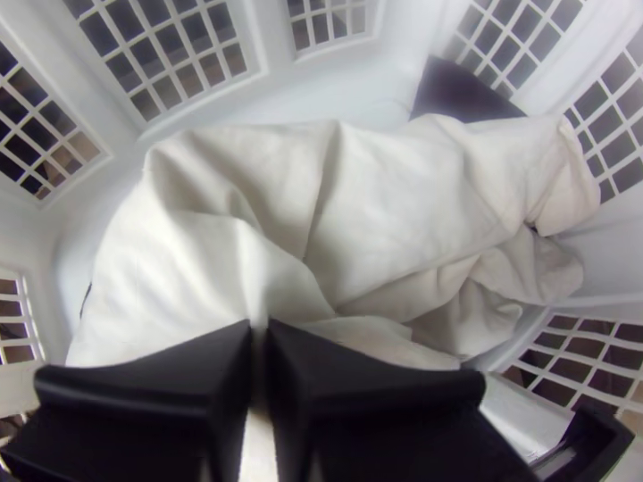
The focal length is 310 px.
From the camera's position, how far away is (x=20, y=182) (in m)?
0.16

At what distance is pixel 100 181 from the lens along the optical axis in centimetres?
22.7

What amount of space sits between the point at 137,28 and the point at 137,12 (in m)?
0.02

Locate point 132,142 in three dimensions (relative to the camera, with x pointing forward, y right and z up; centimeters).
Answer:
(22.0, -15.9, 8.8)

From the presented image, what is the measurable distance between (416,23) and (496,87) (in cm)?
9.7

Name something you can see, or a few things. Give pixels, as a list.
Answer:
- white t-shirt [208,269]

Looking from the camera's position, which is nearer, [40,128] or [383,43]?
[40,128]

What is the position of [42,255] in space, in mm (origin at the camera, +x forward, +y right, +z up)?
(206, -265, -13)

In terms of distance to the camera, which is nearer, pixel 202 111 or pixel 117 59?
pixel 117 59

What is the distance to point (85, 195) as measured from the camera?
0.738 feet

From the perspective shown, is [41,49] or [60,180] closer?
[41,49]

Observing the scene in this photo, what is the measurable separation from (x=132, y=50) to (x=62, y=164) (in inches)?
4.69

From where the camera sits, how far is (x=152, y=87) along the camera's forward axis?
194 mm

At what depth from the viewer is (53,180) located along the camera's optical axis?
192 millimetres

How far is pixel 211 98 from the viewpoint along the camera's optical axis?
23.3 cm

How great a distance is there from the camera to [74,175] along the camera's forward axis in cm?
20.4

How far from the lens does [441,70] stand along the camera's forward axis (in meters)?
0.24

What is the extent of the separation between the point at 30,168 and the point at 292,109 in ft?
0.78
